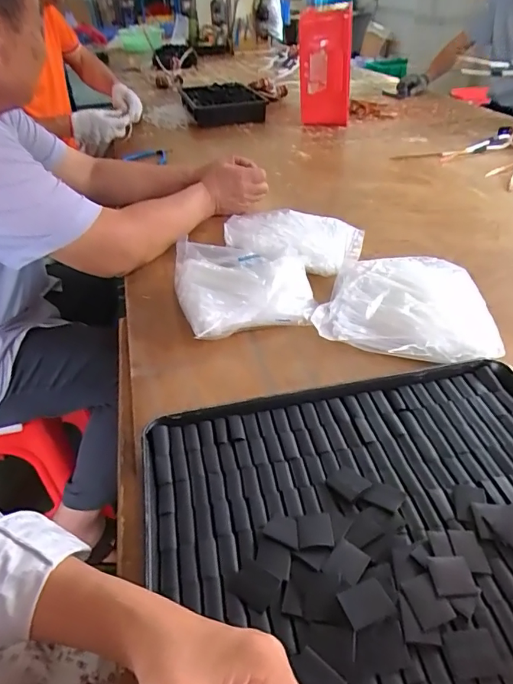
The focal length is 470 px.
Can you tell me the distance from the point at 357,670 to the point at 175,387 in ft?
1.068

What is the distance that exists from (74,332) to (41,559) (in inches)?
27.04

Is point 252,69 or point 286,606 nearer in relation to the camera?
point 286,606

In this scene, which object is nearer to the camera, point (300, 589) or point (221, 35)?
point (300, 589)

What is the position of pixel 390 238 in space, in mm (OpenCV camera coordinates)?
(230, -179, 806)

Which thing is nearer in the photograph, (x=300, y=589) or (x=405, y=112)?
(x=300, y=589)

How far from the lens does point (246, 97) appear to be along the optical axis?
1426 mm

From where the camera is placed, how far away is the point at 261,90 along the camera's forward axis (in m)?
1.624

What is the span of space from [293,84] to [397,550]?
1.731m

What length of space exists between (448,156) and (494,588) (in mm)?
1079

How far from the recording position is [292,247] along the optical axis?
712mm

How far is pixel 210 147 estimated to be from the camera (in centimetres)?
129.6

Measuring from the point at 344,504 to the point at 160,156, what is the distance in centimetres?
107.1

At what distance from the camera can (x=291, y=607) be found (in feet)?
1.068

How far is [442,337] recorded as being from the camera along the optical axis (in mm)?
547

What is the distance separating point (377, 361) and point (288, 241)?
256mm

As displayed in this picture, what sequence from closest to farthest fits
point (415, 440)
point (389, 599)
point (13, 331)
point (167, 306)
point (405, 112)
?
point (389, 599), point (415, 440), point (167, 306), point (13, 331), point (405, 112)

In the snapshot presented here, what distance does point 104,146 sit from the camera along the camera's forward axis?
1.282m

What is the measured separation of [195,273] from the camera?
0.662 m

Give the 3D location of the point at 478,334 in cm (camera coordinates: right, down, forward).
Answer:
(25.6, -0.9, 54.1)

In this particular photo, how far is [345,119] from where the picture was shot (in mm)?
1357

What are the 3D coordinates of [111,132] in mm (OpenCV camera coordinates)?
(-369, -536, 1196)

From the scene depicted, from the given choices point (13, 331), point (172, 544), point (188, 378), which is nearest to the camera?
point (172, 544)
